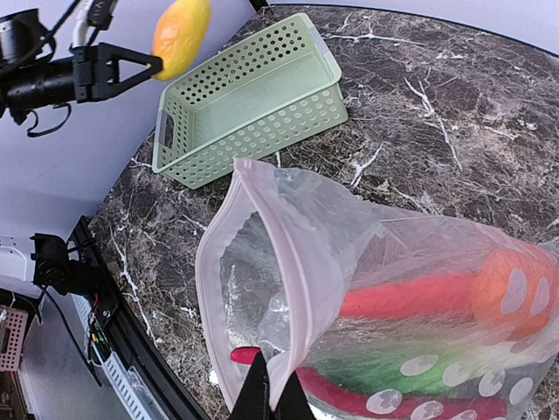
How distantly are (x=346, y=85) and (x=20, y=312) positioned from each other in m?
0.913

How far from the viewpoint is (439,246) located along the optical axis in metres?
0.274

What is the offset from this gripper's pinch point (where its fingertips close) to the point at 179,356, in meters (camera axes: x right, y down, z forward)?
(-0.127, 0.149, 0.273)

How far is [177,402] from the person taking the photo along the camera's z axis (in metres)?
0.337

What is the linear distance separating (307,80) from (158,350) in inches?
18.87

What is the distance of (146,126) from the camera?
0.657m

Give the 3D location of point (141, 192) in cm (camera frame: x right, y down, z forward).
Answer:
(-25.1, -3.4, 54.5)

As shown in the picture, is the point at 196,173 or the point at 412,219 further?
the point at 196,173

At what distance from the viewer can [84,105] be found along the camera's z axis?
52.9cm

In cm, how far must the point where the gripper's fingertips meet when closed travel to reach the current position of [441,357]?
17.7

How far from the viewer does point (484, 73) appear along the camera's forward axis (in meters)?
0.323

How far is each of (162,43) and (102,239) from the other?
42.6cm

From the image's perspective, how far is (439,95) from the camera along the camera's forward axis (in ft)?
1.132

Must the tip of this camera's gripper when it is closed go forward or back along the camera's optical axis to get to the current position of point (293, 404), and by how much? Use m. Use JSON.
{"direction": "back", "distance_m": 0.032}

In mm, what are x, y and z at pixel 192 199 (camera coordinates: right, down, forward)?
(-127, -19, 472)

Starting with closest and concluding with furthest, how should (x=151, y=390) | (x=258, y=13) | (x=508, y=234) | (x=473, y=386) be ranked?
(x=473, y=386) → (x=508, y=234) → (x=151, y=390) → (x=258, y=13)

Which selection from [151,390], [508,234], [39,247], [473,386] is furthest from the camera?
[39,247]

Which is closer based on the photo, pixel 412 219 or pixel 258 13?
pixel 412 219

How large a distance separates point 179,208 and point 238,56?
282 mm

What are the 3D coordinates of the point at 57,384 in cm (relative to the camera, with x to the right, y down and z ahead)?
(-46.7, 37.8, 46.0)

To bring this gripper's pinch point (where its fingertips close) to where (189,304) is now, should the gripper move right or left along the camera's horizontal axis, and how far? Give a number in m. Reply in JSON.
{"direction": "left", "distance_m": 0.113}

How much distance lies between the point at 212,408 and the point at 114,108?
2.007 feet

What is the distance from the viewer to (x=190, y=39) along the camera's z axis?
29.6 cm

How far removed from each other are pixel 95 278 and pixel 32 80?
1.192 feet

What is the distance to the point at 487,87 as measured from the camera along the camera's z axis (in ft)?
1.032

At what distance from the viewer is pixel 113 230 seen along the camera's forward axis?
54.6cm

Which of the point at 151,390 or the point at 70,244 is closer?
the point at 151,390
